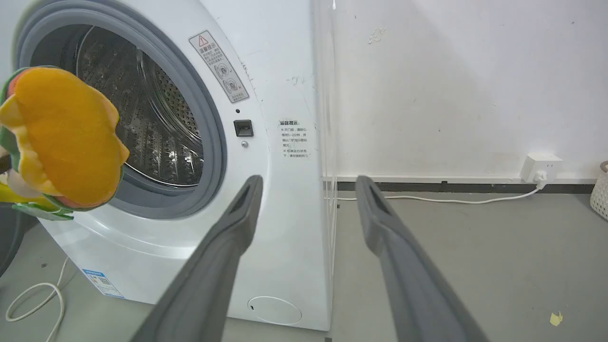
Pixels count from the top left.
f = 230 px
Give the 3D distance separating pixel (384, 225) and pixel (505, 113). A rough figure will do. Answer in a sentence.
They're about 882 mm apart.
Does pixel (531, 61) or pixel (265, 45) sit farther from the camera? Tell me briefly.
Looks like pixel (531, 61).
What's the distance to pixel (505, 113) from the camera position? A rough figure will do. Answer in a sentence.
I'd estimate 699 mm.
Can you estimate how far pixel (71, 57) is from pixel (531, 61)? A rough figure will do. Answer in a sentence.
It comes to 1064 mm.
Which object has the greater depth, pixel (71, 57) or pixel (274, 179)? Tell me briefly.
Pixel (71, 57).
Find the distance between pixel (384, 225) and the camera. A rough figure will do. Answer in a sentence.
It's 79 mm away.
